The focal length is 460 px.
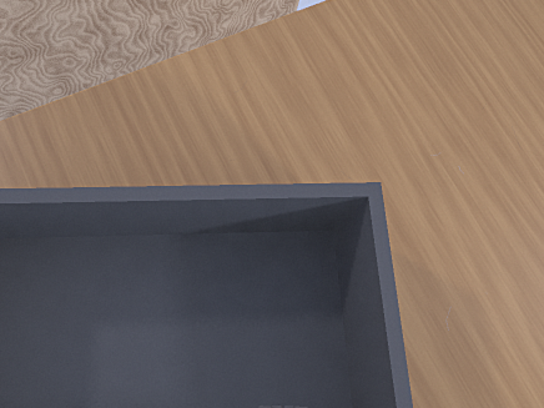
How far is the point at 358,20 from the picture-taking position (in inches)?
12.09

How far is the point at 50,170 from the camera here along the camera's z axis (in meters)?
0.24

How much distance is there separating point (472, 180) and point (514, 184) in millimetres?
26

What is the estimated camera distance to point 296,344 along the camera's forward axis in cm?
23.1

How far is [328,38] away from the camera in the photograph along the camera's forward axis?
0.982 feet

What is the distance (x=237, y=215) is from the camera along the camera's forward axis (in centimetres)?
21.6

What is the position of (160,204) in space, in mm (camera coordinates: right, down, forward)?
(-48, 0, 193)

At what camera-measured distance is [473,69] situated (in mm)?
307

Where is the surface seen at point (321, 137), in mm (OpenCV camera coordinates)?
(28, -38, 276)

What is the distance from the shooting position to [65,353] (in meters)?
0.21

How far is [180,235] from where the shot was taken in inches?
9.47

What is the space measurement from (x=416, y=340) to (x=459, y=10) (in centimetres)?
21.8
